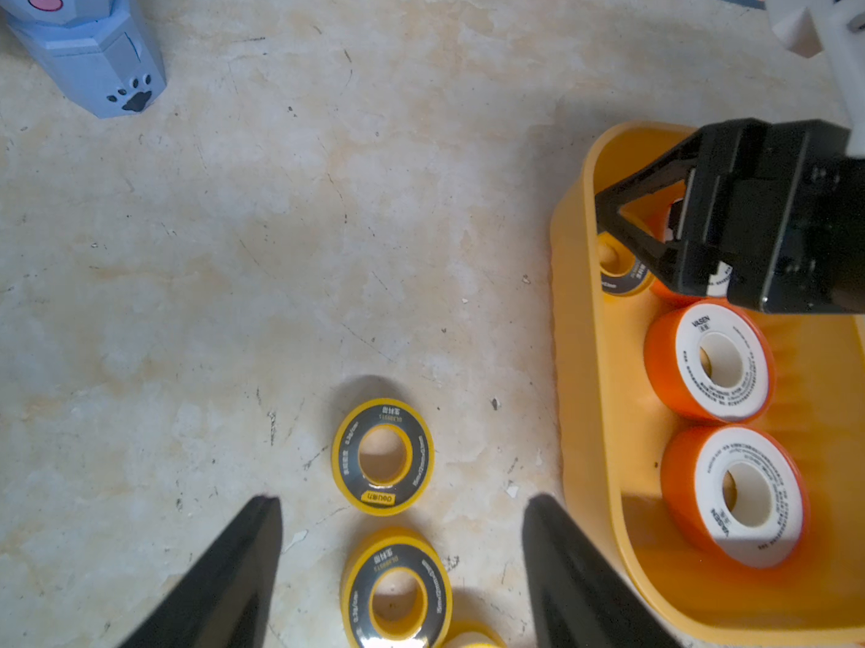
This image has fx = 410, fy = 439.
Not the length, the width: how wide is the black-and-yellow sealing tape spool at (389, 496)? 5.2 centimetres
